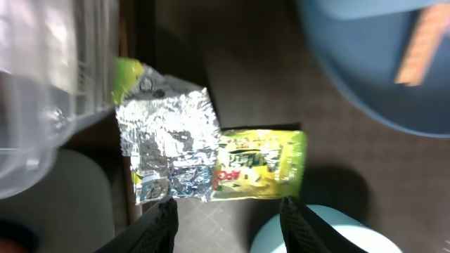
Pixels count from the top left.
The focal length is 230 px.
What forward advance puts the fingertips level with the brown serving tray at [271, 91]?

9.4 cm in the pointing direction.

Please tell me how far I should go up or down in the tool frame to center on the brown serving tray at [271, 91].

Target offset 2.1 cm up.

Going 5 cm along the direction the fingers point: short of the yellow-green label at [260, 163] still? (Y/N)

Y

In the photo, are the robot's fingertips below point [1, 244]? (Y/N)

N.

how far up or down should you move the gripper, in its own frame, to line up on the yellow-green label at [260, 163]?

Move the gripper 2.9 cm down.

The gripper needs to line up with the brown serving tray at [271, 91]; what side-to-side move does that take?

Close to 3.3 cm to the right.

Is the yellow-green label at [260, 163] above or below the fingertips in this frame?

The yellow-green label at [260, 163] appears above the fingertips in the frame.

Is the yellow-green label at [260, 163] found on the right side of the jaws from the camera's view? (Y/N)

Y

